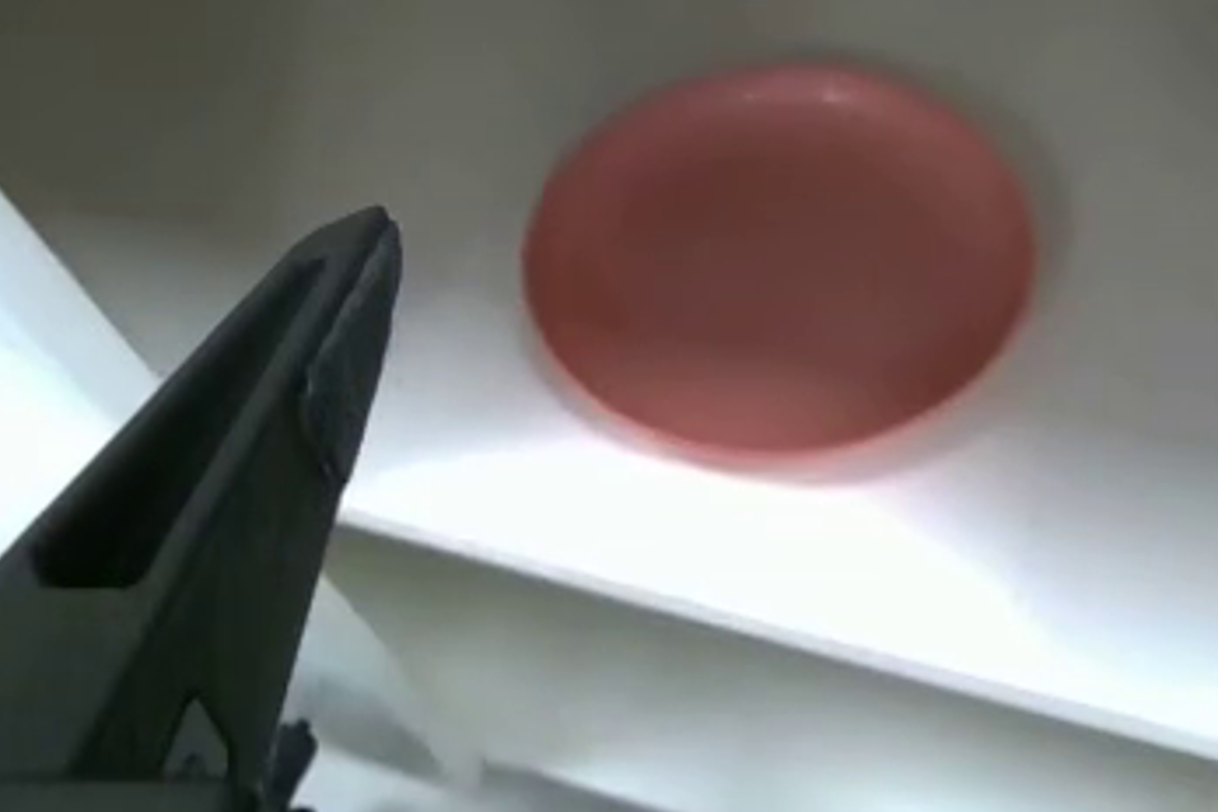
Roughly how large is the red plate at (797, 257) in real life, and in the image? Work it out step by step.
Real span ≈ 15.6 cm
Opposite edges: (534, 314), (1027, 208)
Span in the image = √((1027 - 534)² + (314 - 208)²) = 504 px
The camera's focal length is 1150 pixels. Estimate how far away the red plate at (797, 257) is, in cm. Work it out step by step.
Depth = focal length × real span / span in the image = 1150 × 15.6 / 504 = 35.6 cm
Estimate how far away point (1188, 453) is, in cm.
32.2
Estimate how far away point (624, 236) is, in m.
0.370
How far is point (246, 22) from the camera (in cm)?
46.6
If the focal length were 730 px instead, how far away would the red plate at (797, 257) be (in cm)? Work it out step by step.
Depth = focal length × real span / span in the image = 730 × 15.6 / 504 = 22.6 cm
